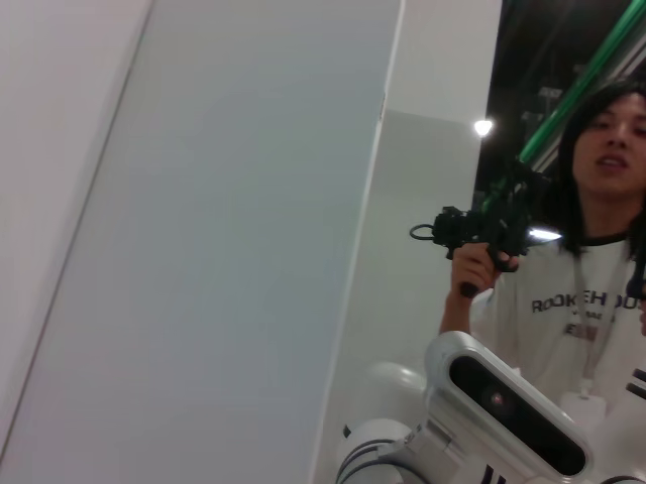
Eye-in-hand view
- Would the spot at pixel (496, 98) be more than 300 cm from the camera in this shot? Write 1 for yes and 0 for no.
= 1
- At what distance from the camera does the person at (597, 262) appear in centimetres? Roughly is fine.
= 113
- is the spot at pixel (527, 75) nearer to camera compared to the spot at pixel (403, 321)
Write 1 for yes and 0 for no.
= 0
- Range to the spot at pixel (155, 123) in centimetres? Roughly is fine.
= 88
